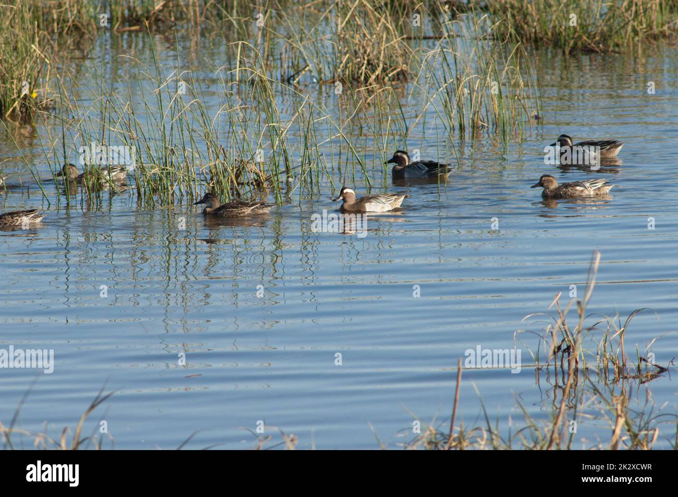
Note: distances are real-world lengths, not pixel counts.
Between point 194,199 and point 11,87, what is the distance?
5874 mm

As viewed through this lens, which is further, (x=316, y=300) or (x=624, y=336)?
(x=316, y=300)

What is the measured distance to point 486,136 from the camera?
50.1ft

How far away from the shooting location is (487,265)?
29.5 feet

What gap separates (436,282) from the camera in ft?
27.9

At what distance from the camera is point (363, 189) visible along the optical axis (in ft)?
42.4

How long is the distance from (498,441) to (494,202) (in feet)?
24.1

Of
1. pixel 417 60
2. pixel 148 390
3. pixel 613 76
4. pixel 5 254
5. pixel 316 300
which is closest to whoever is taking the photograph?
pixel 148 390

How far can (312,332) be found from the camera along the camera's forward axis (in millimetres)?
7285

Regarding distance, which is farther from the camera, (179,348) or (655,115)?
(655,115)

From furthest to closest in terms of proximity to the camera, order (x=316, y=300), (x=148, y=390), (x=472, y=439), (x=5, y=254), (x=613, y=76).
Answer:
(x=613, y=76) > (x=5, y=254) > (x=316, y=300) > (x=148, y=390) > (x=472, y=439)

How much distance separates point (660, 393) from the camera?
5.86m

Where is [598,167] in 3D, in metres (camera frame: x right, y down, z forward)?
(3.64, -1.14, 13.55)

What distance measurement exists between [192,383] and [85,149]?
5.92 metres

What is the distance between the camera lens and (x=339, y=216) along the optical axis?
36.8 ft

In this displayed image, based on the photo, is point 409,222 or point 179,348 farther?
point 409,222

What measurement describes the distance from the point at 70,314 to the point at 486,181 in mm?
6501

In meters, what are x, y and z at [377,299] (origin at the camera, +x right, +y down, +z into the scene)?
(0.32, 0.42, 8.06)

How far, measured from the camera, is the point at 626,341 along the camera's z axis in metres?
6.77

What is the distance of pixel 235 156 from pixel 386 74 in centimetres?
704

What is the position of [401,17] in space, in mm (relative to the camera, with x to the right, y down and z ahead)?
(1082, -3979, 16625)

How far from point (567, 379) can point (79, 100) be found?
44.6ft

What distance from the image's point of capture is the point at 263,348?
6.98 metres
